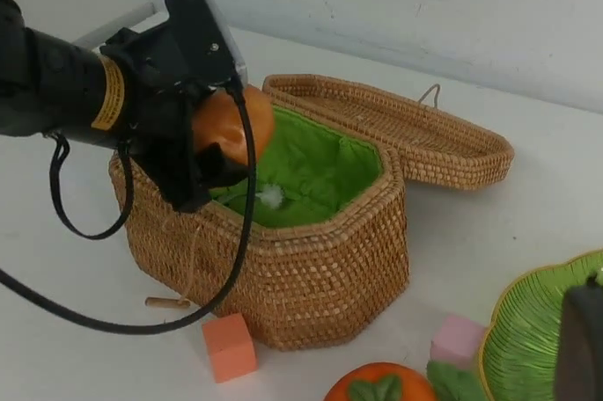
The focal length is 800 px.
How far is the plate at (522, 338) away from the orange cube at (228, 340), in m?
0.233 m
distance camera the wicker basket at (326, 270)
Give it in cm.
60.6 cm
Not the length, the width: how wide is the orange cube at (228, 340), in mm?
36 mm
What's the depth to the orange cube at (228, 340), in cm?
63.8 cm
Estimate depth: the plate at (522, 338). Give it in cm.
63.4 cm
